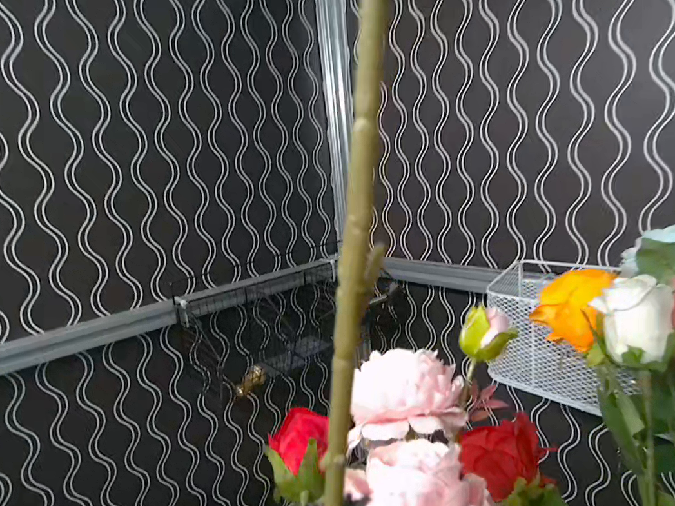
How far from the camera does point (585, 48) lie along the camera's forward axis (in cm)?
52.7

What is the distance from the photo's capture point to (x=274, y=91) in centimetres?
77.0

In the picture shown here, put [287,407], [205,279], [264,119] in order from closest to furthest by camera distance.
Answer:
[205,279], [264,119], [287,407]

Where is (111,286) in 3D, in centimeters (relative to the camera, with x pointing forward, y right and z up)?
(62.0, -32.6, -4.7)

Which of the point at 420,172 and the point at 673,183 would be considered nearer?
the point at 673,183

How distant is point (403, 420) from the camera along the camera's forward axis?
23.1 cm

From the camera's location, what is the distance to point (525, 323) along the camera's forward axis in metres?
0.481

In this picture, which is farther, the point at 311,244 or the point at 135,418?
the point at 311,244

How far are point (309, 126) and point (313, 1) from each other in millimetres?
202

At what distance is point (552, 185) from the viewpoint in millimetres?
577

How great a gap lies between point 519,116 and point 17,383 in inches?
29.37

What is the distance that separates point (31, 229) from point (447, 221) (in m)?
0.596

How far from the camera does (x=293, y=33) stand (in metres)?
0.790

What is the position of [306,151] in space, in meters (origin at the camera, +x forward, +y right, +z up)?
(0.824, -0.058, 0.174)

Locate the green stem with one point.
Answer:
[356, 174]

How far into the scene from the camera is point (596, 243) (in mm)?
540

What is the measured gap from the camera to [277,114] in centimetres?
77.7

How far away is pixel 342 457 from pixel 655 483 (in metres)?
0.308
